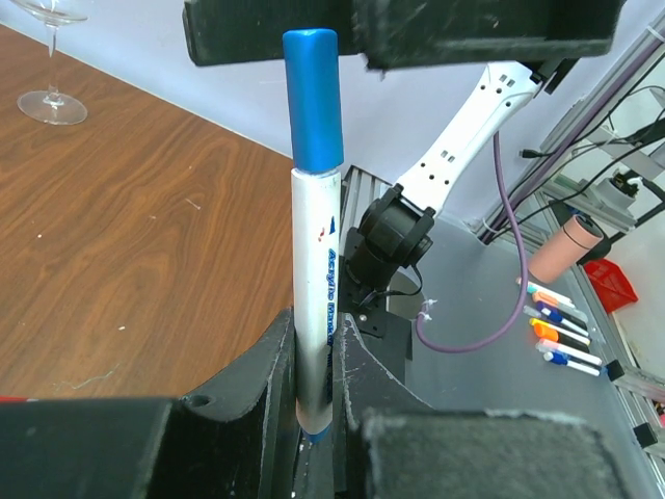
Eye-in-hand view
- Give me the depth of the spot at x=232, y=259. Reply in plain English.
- I'd estimate 512 mm.
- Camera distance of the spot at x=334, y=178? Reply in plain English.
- Looks like 101 mm.
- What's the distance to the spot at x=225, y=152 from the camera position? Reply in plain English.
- Around 670 mm.
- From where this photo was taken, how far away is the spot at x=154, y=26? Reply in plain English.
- I'd estimate 682 mm.
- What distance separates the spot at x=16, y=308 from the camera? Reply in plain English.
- The depth is 362 mm.
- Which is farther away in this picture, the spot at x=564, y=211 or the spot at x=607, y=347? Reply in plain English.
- The spot at x=564, y=211 is the more distant one.
